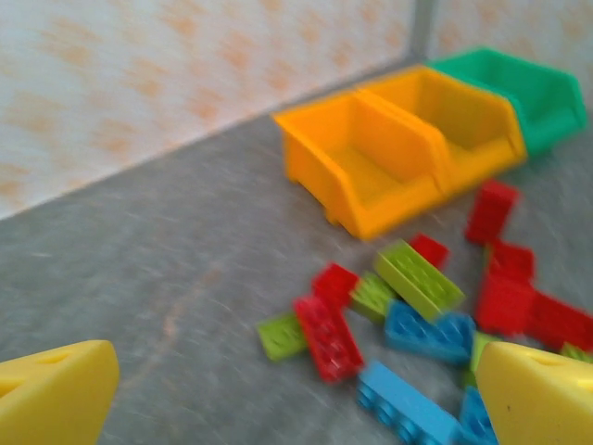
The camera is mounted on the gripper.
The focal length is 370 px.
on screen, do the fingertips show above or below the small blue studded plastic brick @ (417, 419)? above
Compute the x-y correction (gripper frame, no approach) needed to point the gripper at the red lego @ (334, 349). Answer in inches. right: 1.1 inches and down: 5.3 inches
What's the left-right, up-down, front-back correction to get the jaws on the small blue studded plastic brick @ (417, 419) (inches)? right: 3.0 inches, down: 5.5 inches and forward: 3.3 inches
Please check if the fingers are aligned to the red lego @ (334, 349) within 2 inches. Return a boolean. false
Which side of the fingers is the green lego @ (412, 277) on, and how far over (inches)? right: 3.7 inches
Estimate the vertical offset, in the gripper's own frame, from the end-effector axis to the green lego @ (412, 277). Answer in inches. down: 3.7 inches
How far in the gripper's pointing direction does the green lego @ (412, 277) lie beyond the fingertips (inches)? 7.0 inches
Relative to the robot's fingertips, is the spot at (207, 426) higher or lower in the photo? lower
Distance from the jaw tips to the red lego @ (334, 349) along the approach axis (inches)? 5.4 inches
